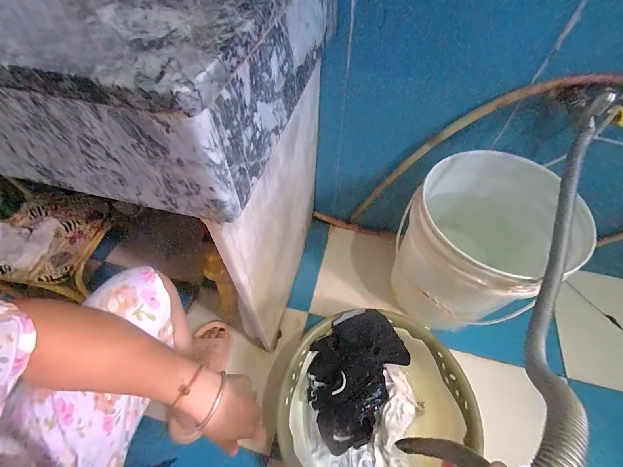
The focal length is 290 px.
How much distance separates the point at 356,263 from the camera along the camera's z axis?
928 millimetres

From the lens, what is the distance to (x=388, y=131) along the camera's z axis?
722mm

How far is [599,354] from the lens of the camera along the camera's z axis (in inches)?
32.99

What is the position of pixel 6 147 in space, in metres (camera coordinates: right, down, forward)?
(-0.281, -0.079, 0.269)

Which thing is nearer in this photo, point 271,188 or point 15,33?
point 15,33

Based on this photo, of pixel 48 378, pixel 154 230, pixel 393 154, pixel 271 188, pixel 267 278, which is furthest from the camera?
pixel 154 230

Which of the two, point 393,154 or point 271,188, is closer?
point 271,188

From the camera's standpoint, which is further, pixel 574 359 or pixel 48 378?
pixel 574 359

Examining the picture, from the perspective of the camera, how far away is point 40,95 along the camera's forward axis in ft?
0.659

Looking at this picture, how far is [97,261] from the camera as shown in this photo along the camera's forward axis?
836 millimetres

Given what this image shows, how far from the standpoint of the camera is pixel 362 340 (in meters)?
0.661

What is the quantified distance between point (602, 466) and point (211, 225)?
1.020m

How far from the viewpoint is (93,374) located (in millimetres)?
305

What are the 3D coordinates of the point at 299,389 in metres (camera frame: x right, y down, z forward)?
(-0.026, 0.353, 0.661)

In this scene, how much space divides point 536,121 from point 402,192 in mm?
350

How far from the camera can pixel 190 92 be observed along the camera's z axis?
0.178 meters

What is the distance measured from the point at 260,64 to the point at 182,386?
333mm

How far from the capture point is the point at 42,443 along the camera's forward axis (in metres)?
0.328

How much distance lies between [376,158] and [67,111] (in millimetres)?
669

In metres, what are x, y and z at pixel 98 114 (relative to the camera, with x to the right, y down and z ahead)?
(-0.148, -0.083, 0.202)

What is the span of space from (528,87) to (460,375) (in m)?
0.565

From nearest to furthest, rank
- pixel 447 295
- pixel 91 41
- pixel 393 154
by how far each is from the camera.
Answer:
pixel 91 41
pixel 447 295
pixel 393 154

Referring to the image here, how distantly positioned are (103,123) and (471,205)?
2.459 feet
